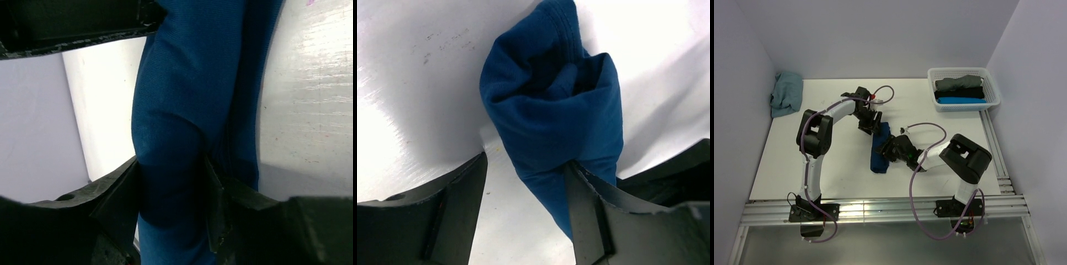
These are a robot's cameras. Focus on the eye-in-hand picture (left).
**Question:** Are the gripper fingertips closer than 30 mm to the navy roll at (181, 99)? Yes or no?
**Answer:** no

